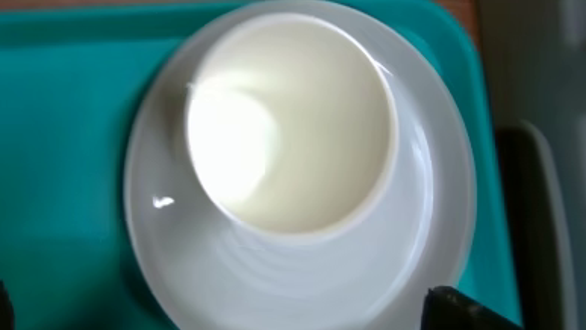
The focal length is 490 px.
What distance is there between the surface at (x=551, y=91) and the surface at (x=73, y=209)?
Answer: 25.7 cm
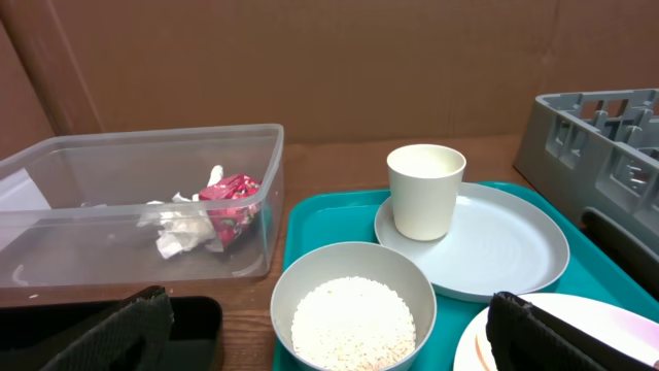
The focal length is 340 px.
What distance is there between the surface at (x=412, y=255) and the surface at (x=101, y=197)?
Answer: 42.6 cm
